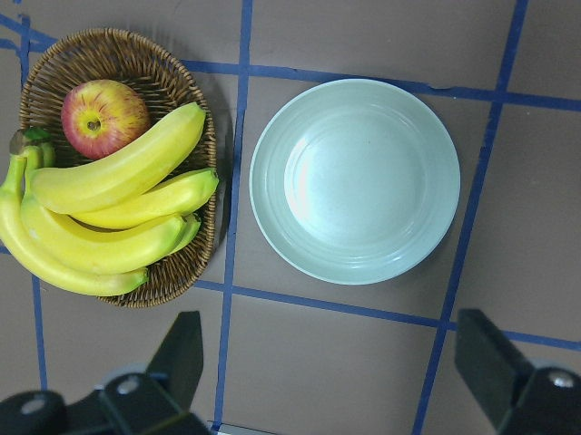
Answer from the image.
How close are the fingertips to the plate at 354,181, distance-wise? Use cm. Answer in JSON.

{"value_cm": 27}

